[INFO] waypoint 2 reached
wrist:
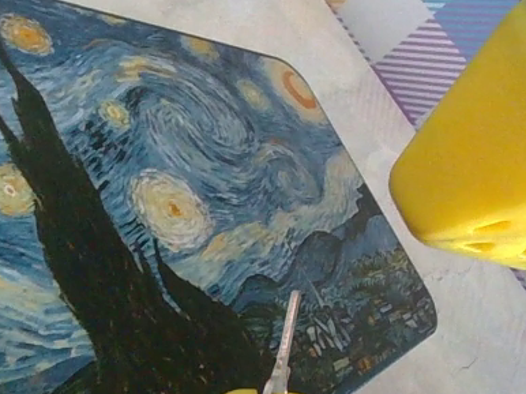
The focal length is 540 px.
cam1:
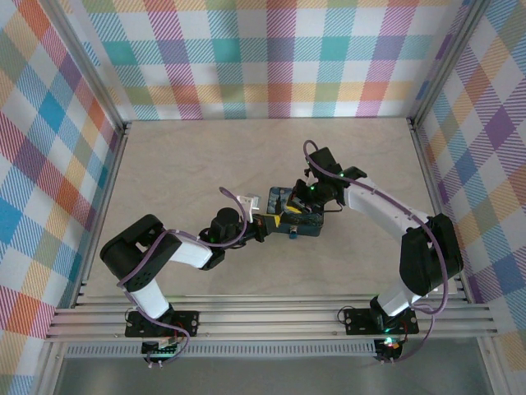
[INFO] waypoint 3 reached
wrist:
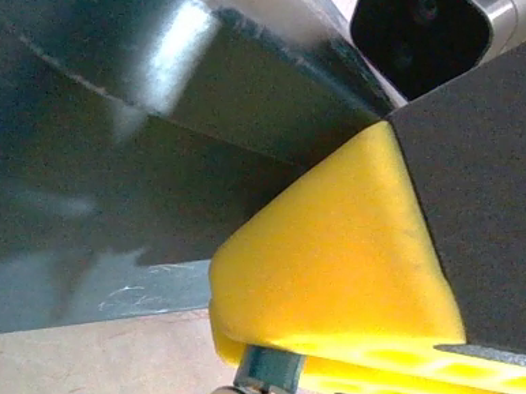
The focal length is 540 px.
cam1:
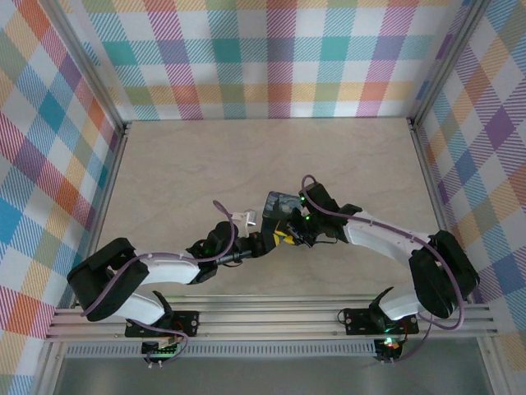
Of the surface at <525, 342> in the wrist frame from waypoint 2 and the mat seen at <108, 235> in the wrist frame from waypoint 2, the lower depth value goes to the mat seen at <108, 235> in the wrist frame from waypoint 2.
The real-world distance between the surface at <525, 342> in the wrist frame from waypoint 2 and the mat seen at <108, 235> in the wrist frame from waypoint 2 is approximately 460mm.
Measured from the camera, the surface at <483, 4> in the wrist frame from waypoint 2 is 609mm away.
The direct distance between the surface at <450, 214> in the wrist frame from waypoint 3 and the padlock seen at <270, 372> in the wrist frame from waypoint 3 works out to 38mm.
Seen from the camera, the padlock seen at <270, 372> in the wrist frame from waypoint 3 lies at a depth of 86mm.
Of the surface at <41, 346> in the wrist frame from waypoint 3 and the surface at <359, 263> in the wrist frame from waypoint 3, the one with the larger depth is the surface at <41, 346> in the wrist frame from waypoint 3.
